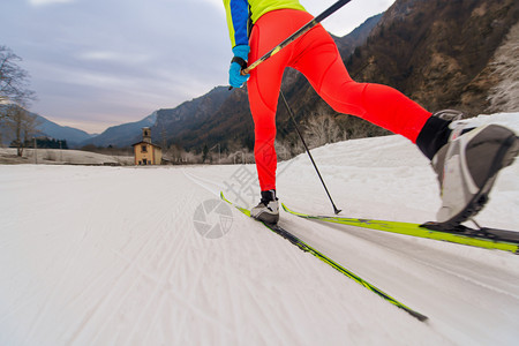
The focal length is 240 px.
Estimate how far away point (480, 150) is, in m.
0.648
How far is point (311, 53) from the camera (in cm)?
110.4
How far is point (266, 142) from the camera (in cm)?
114.2
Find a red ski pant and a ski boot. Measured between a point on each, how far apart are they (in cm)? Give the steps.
Red ski pant: pixel (323, 81), depth ≈ 106.5 cm
Ski boot: pixel (266, 208), depth ≈ 108.8 cm
Offset across the image ≈ 62.0 cm
Depth offset = 108.8 − 106.5 = 2.3 cm
Total distance = √(offset across the image² + depth offset²) = √(62.0² + 2.3²) = 62.0 cm
